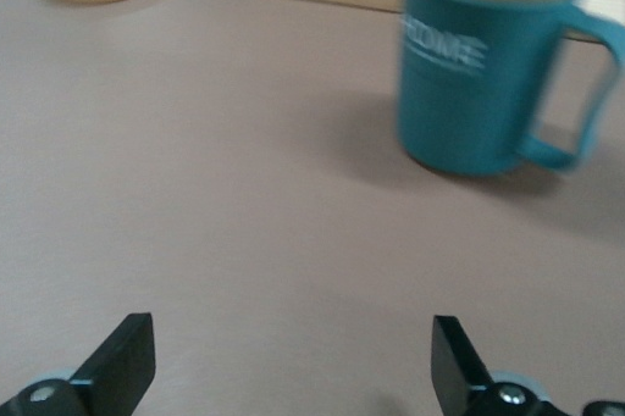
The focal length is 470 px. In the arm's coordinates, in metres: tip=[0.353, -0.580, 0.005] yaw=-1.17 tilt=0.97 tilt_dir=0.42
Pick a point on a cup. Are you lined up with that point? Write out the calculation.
Cup: at (491, 11)
Going straight down, the gripper lands at: (297, 368)
Gap right in the image ≈ 0.082 m
Gap up in the image ≈ 0.093 m
Image right, in the arm's axes = (cos(yaw), sin(yaw)) = (cos(-1.17), sin(-1.17)) = (0.390, -0.921)
Image up, in the arm's axes = (-sin(yaw), cos(yaw)) = (0.921, 0.390)
Move = gap right · image right + gap up · image up = 0.082 · (0.390, -0.921) + 0.093 · (0.921, 0.390) = (0.118, -0.039) m
New position = tip + move = (0.353, -0.580) + (0.118, -0.039) = (0.471, -0.619) m
Length of the move = √(0.118² + (-0.039)²) = 0.124 m
Lined up (within 0.02 m)? 0.124 ≥ 0.02, so no
